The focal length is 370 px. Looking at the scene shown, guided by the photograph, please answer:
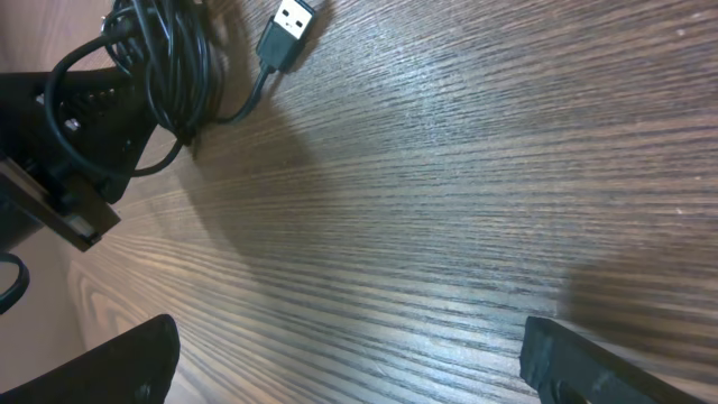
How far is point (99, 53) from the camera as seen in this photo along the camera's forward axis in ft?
1.030

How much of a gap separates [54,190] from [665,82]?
22.9 cm

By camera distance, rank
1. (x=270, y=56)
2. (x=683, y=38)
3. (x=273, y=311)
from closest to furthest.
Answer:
(x=683, y=38) → (x=270, y=56) → (x=273, y=311)

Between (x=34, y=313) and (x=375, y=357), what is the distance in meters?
0.815

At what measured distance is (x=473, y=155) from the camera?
0.359 feet

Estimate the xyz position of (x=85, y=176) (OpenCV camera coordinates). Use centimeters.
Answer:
(-13.4, -1.2, 17.9)

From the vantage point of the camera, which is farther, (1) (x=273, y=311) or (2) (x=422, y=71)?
(1) (x=273, y=311)

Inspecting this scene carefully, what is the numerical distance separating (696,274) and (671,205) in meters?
0.016

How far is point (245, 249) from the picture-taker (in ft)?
0.696

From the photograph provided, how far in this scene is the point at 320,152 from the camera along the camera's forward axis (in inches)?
6.05

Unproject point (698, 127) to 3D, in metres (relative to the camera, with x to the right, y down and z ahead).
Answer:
(0.072, -0.016, 0.076)

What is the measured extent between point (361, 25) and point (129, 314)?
17.83 inches

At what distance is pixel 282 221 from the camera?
7.18 inches

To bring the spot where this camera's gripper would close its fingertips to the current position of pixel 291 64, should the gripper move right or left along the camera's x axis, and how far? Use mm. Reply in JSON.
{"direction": "left", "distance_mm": 27}

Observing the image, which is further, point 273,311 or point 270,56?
point 273,311

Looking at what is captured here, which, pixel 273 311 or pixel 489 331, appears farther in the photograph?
pixel 273 311

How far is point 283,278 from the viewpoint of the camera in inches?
7.55

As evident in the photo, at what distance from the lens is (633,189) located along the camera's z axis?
3.36 inches

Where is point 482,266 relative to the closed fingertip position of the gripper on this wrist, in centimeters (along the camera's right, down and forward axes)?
(4.0, -1.4, 2.0)

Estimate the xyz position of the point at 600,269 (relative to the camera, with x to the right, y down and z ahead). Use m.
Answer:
(0.063, 0.018, 0.093)

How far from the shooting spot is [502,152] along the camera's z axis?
10.4cm

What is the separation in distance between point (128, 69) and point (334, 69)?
0.449 feet

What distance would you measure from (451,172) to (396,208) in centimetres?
2.6

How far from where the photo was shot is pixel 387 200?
135mm

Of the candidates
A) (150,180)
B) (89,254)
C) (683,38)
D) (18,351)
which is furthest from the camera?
(18,351)

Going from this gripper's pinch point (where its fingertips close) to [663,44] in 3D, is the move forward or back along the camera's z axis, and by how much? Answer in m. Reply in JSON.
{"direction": "back", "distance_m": 0.018}

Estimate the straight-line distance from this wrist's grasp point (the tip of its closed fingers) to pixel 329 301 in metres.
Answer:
0.077
